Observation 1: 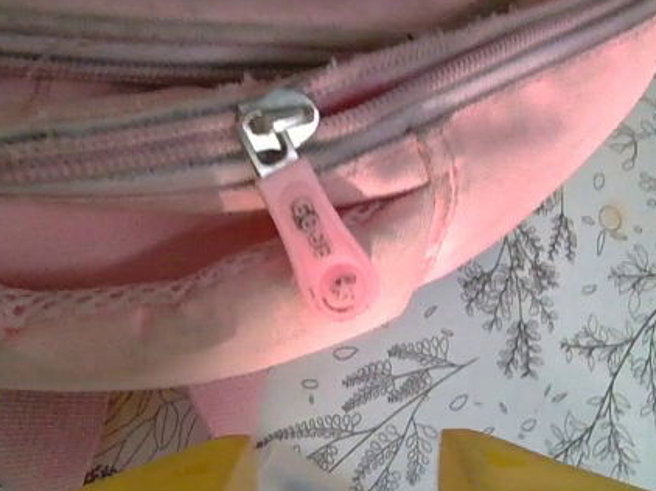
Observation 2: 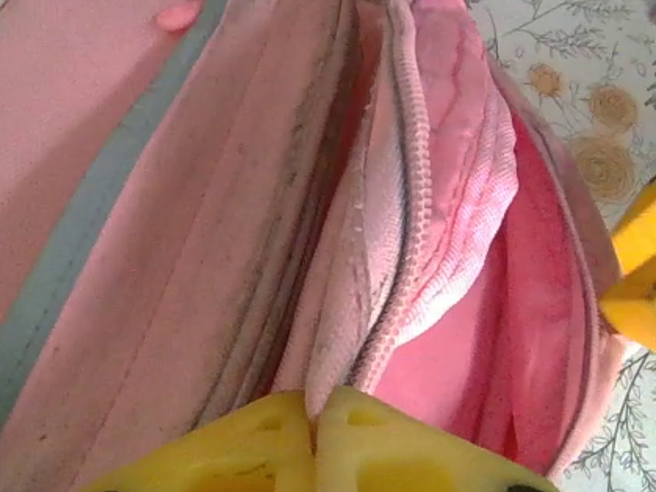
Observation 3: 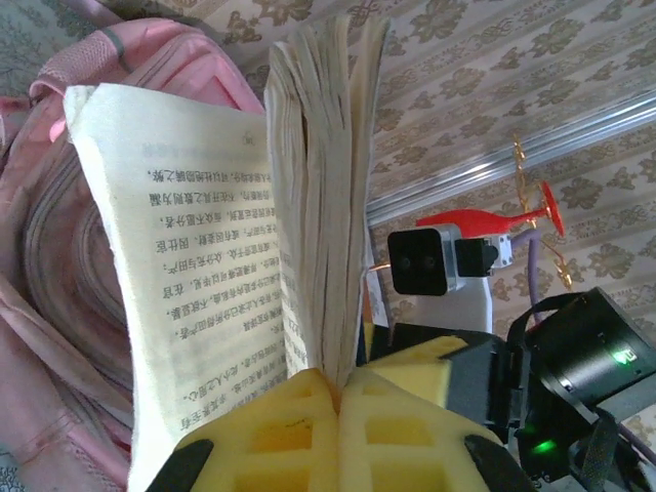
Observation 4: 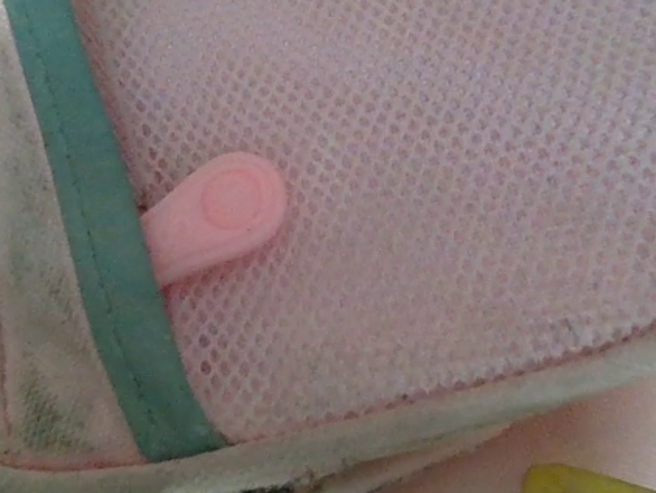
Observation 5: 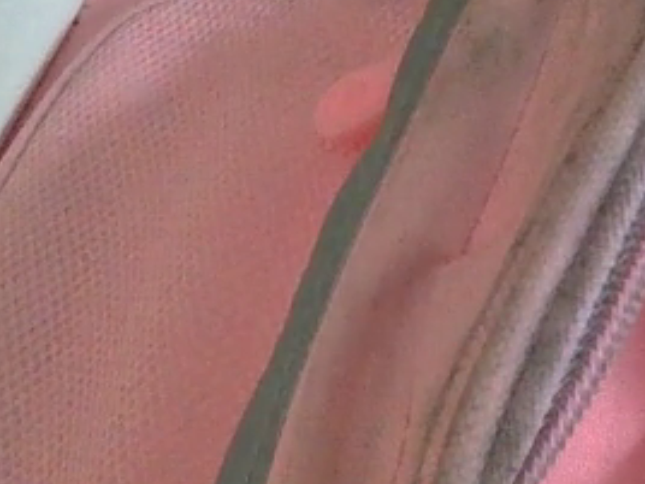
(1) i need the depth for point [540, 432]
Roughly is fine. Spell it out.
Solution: Eighty-one millimetres
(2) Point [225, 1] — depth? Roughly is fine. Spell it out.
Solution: Two hundred nineteen millimetres
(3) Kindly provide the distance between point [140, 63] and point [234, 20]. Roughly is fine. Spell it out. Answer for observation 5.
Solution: Twenty-three millimetres
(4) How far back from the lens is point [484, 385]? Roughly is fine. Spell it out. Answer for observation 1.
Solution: One hundred seventy-eight millimetres
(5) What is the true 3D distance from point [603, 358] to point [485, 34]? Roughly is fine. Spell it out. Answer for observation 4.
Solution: Forty-five millimetres
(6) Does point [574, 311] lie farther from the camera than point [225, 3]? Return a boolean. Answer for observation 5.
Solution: False
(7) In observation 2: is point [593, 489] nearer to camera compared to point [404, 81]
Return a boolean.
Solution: False
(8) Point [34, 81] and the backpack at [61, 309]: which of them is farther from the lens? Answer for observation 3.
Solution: Point [34, 81]
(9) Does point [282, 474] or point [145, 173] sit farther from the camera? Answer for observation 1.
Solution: Point [282, 474]
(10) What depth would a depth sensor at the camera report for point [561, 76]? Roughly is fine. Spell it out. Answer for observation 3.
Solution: Six hundred thirty-nine millimetres
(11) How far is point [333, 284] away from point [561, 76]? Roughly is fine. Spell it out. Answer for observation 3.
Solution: Seven hundred sixteen millimetres
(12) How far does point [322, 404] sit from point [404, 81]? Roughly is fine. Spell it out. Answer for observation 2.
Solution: Seventy millimetres
